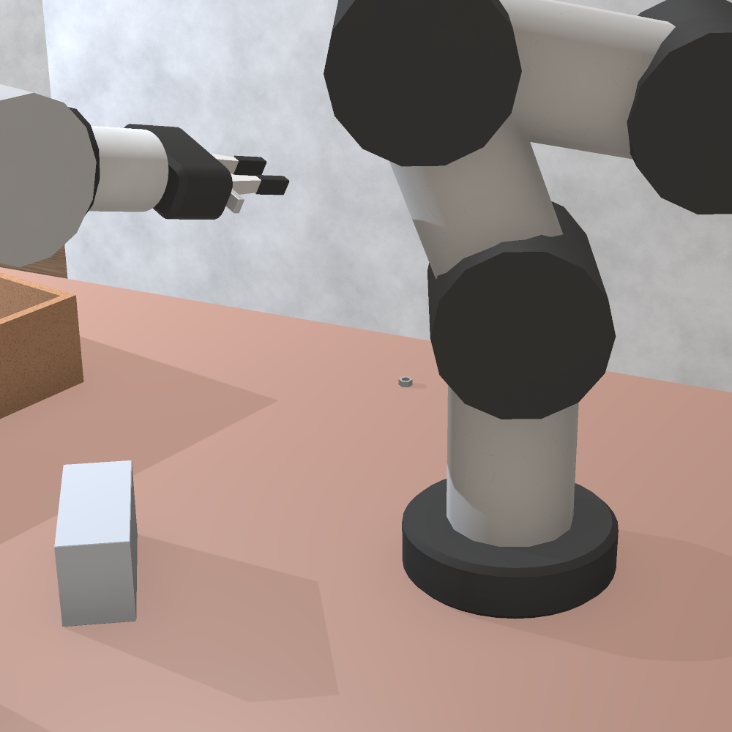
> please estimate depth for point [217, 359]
Roughly 1305 mm.
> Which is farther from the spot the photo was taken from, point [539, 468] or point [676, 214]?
Point [676, 214].
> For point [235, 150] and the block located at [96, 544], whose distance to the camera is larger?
Point [235, 150].
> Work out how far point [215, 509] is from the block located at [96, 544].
Roughly 161 mm.
